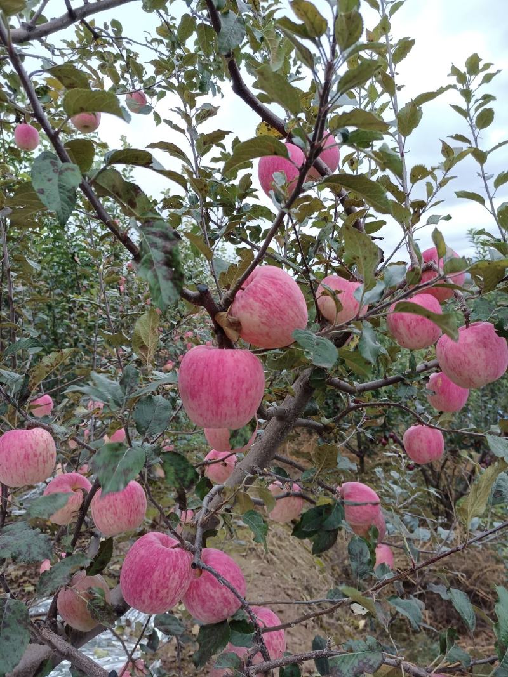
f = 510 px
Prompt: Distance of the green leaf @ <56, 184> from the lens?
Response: 52.4 cm.

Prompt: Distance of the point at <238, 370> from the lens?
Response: 72.2 cm.

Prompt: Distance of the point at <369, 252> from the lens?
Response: 69.2 cm.

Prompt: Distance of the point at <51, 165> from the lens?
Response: 53.4 cm.

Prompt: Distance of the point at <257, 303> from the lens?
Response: 69.7 cm.

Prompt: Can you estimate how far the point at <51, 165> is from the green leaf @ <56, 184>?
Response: 2.5 cm.

